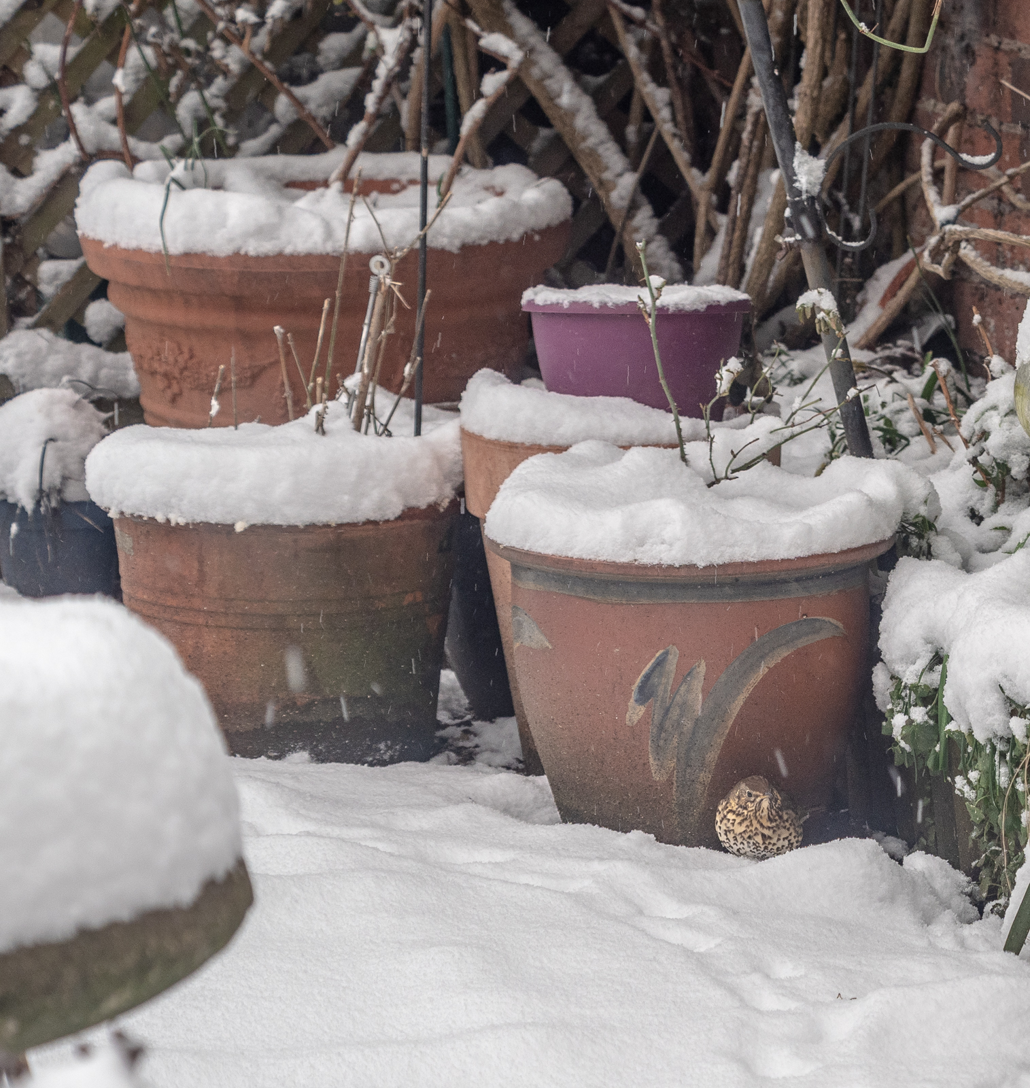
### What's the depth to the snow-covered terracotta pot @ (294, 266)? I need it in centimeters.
around 247.7 cm

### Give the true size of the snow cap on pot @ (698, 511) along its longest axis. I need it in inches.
around 18.5 in

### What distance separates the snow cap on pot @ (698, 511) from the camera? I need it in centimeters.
around 194.0 cm

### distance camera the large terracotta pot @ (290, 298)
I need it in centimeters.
around 252.3 cm

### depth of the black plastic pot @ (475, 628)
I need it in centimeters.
around 245.0 cm

